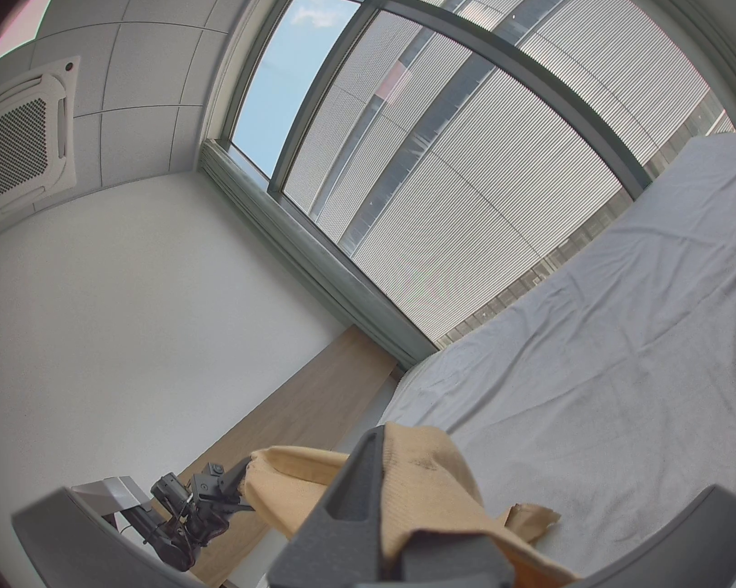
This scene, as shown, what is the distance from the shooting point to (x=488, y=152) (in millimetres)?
920

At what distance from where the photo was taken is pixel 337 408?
1121mm

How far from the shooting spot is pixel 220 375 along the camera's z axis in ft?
3.289

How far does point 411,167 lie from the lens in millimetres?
1151

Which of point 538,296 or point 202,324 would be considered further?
point 202,324

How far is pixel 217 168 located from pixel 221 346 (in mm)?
1536

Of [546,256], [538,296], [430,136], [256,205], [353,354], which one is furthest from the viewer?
[256,205]

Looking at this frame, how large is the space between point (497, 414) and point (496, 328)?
0.494m

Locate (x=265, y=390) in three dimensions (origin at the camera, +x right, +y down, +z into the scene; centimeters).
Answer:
(-51.1, 46.9, 106.4)

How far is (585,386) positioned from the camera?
1.053 feet

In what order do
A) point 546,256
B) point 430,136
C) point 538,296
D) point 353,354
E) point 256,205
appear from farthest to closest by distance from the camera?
point 256,205 → point 353,354 → point 430,136 → point 546,256 → point 538,296

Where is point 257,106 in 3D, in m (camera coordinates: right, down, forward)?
(-0.932, -1.542, 1.549)

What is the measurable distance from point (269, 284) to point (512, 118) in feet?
5.392

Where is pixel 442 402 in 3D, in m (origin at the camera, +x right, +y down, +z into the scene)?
(0.266, 0.392, 0.773)

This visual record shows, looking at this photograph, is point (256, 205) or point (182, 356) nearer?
point (182, 356)

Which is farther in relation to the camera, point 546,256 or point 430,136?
point 430,136

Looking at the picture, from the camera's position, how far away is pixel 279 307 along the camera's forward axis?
143.7 cm

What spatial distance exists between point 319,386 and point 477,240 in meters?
1.099

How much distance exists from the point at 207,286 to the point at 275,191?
0.894 m

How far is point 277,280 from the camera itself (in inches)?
61.44

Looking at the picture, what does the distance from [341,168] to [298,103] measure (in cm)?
62.6

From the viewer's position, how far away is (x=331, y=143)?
134.6cm

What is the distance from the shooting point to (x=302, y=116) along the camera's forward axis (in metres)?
1.303
